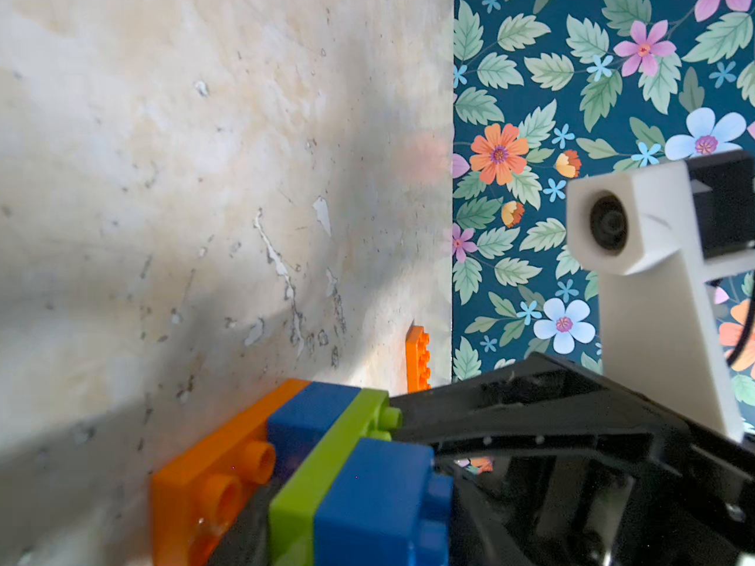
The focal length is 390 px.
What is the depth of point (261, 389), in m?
0.130
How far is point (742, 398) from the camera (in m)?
0.603
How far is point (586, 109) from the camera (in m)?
0.595
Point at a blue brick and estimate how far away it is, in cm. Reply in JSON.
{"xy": [307, 415], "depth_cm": 11.9}
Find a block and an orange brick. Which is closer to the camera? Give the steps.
Block: pixel (382, 539), depth ≈ 7.0 cm
Orange brick: pixel (202, 488), depth ≈ 9.2 cm
Depths: 7.0 < 9.2
Closer: block
